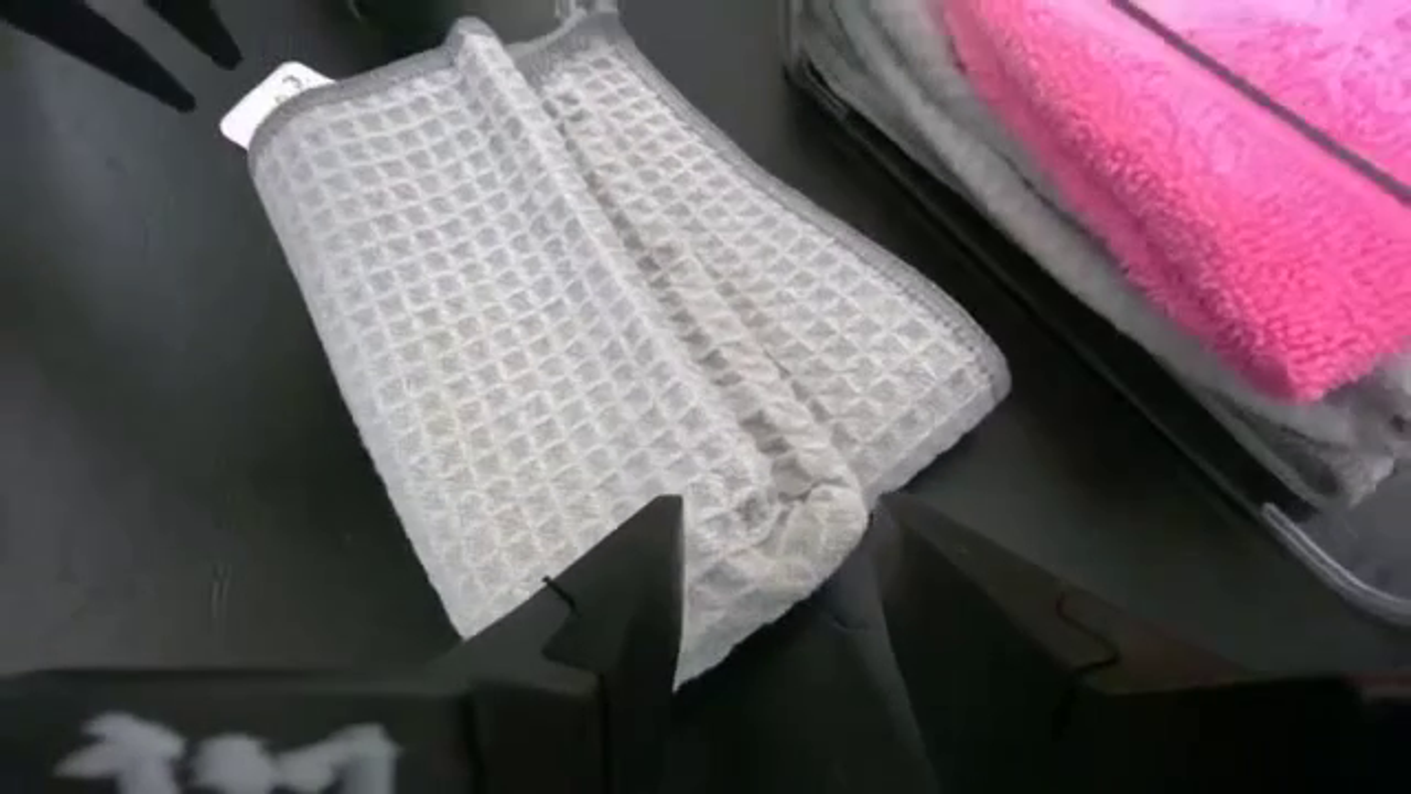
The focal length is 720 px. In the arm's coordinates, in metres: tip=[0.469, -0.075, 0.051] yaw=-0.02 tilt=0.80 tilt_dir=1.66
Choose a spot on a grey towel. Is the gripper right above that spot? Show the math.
Grey towel: at (905, 89)
Where the gripper would land: (780, 564)
Offset right in the picture ~ 0.037 m
Offset up in the picture ~ 0.121 m
Picture right, in the arm's axes = (cos(yaw), sin(yaw)) = (cos(-0.02), sin(-0.02)) = (1.000, -0.020)
Picture up, in the arm's axes = (-sin(yaw), cos(yaw)) = (0.020, 1.000)
Move = offset right * picture right + offset up * picture up = 0.037 * (1.000, -0.020) + 0.121 * (0.020, 1.000) = (0.039, 0.120) m
Goal = tip + move = (0.469, -0.075) + (0.039, 0.120) = (0.508, 0.045) m
Distance to move = sqrt(0.039**2 + 0.120**2) = 0.126 m
Lined up (within 0.02 m)? 0.126 >= 0.02, so no
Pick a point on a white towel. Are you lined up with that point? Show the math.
White towel: at (596, 351)
Where the gripper would land: (780, 564)
Offset right in the picture ~ -0.039 m
Offset up in the picture ~ 0.048 m
Picture right, in the arm's axes = (cos(yaw), sin(yaw)) = (cos(-0.02), sin(-0.02)) = (1.000, -0.020)
Picture up, in the arm's axes = (-sin(yaw), cos(yaw)) = (0.020, 1.000)
Move = offset right * picture right + offset up * picture up = -0.039 * (1.000, -0.020) + 0.048 * (0.020, 1.000) = (-0.038, 0.049) m
Goal = tip + move = (0.469, -0.075) + (-0.038, 0.049) = (0.431, -0.026) m
Distance to move = sqrt((-0.038)**2 + 0.049**2) = 0.062 m
Lined up (within 0.02 m)? 0.062 >= 0.02, so no
